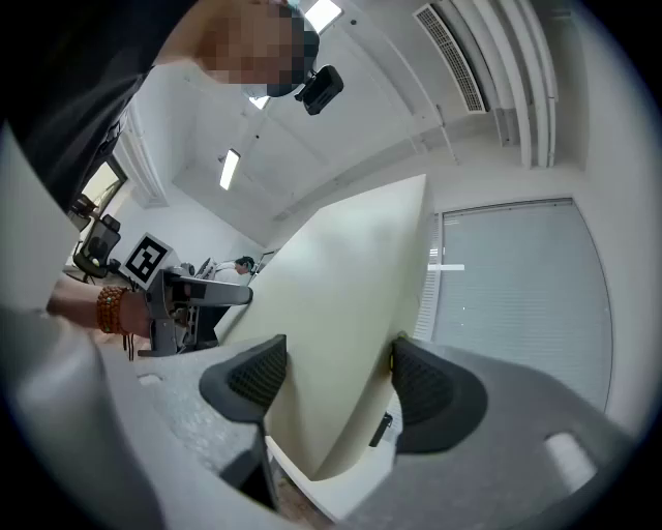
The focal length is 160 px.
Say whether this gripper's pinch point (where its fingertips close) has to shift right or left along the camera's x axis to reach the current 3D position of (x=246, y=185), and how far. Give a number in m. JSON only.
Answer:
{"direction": "left", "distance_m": 2.039}

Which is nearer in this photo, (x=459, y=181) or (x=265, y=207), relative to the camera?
(x=459, y=181)

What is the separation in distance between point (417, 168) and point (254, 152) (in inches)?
105.85

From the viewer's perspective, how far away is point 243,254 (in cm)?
380.0

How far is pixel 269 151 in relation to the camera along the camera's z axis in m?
2.296

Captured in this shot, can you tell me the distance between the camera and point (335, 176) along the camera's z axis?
2347 millimetres

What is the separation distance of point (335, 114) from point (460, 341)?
2.543 meters

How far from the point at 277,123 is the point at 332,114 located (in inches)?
33.41

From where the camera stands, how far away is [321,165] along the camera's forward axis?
238.3cm

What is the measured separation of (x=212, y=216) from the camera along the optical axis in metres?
3.328

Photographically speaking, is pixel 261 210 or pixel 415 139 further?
pixel 261 210

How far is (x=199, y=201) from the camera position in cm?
309.0

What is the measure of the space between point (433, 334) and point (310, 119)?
8.731 feet

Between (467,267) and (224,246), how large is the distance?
450.1cm

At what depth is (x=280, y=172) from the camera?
2.717 m

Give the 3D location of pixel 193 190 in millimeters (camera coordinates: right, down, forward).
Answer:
(-3497, -1747, 2984)

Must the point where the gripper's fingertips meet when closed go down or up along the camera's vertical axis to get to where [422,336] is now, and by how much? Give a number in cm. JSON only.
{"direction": "down", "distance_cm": 40.9}

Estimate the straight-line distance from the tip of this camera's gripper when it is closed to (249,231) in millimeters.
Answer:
4518

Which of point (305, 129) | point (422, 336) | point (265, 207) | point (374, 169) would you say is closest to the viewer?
point (422, 336)

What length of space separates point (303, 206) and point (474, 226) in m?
3.327

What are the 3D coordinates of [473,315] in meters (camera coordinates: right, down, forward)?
(0.794, 0.311, 0.686)

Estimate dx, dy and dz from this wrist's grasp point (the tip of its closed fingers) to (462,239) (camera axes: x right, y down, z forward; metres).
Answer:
(0.940, -0.202, 0.828)

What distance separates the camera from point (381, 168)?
2.130 metres

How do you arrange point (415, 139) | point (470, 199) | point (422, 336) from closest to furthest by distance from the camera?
point (422, 336) < point (470, 199) < point (415, 139)

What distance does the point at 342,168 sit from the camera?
2.187 m

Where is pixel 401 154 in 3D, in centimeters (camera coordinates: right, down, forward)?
(94.5, -145.1, 181.5)

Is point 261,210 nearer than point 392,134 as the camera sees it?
No
